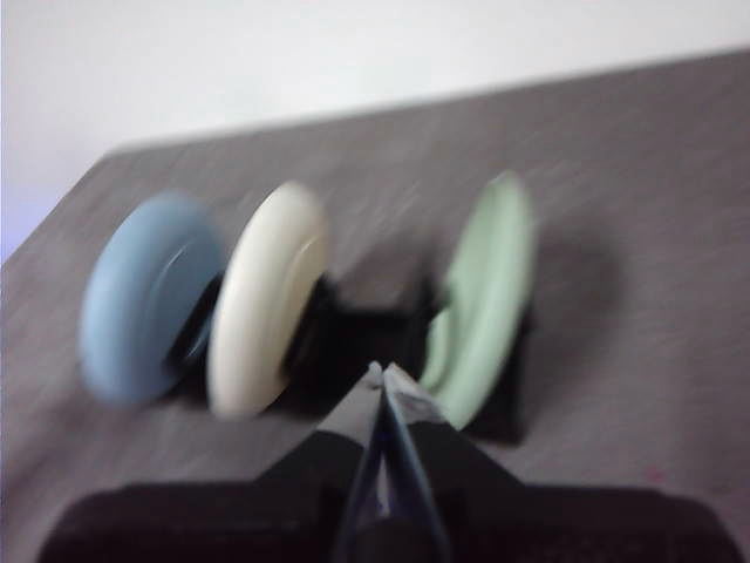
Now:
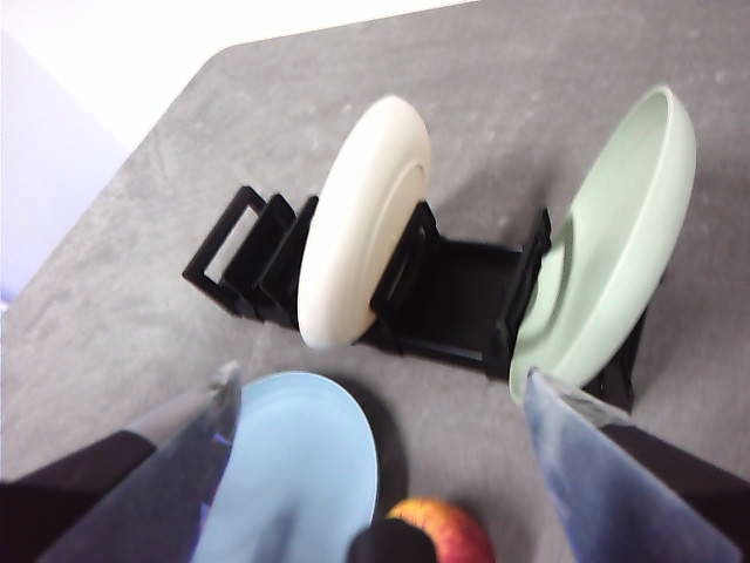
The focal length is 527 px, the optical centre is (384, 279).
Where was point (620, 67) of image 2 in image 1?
[479, 163]
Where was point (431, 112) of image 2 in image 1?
[325, 202]
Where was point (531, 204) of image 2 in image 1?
[417, 276]
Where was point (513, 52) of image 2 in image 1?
[392, 151]
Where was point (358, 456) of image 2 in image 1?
hidden
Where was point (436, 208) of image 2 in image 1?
[335, 282]
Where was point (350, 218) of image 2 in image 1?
[262, 288]
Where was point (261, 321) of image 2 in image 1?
[168, 405]
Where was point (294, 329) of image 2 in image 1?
[203, 407]
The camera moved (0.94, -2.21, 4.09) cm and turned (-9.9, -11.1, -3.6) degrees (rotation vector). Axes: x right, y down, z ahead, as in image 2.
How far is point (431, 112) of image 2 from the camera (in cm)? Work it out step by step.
Match in image 1: (325, 202)
Lens distortion: small
Corrected for the turn = (325, 202) rotated by (9.9, 11.1, 3.6) degrees = (435, 105)
Shift in y = 105 − 112 = -7 px, too small to triangulate
Estimated depth ≈ 62.1 cm
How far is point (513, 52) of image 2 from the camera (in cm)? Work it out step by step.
Match in image 1: (392, 151)
Lens distortion: small
Corrected for the turn = (392, 151) rotated by (9.9, 11.1, 3.6) degrees = (511, 49)
Shift in y = 49 − 52 = -3 px, too small to triangulate
Estimated depth ≈ 61.7 cm
